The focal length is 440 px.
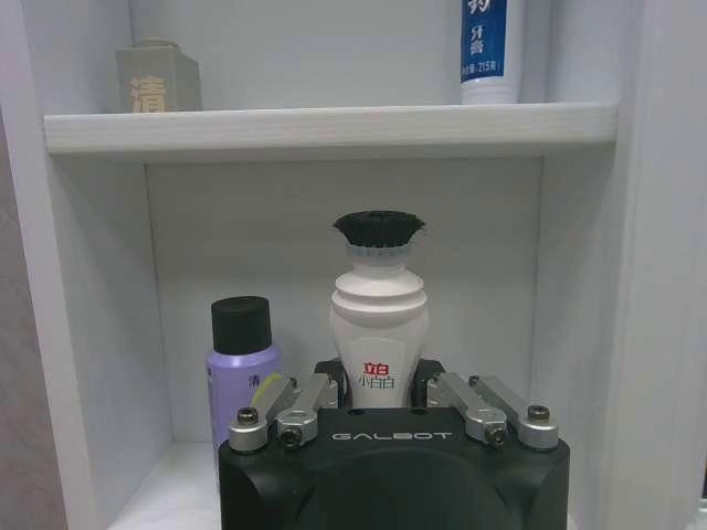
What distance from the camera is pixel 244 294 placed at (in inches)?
11.78

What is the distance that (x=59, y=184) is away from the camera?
202 millimetres

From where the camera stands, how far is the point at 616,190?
0.170 metres

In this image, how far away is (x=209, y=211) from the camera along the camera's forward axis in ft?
0.947

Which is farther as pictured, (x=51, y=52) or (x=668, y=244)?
(x=51, y=52)

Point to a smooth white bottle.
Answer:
(378,320)

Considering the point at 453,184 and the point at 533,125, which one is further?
the point at 453,184

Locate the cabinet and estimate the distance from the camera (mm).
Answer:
(333,129), 189 mm

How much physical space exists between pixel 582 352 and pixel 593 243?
0.055 meters

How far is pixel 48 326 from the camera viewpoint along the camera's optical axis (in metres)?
0.203

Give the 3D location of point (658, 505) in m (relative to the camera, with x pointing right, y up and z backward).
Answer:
(0.123, -0.096, -0.173)

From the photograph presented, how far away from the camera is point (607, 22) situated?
173mm

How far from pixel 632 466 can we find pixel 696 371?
46 mm

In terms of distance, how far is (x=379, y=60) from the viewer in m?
0.250

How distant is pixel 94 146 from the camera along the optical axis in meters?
0.196

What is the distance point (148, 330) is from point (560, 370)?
25.7cm

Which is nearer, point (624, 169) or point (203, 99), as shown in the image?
point (624, 169)

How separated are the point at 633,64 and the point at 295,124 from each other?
13.4cm

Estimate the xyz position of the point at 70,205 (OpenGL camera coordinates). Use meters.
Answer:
(-0.144, 0.032, -0.210)
